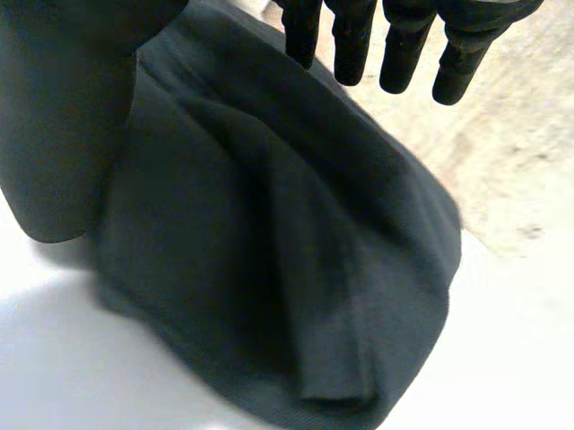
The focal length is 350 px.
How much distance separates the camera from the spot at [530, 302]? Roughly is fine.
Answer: around 49 cm
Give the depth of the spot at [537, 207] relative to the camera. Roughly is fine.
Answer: around 57 cm
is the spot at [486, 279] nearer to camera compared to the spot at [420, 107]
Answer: yep
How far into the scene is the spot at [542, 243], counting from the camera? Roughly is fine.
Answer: around 56 cm
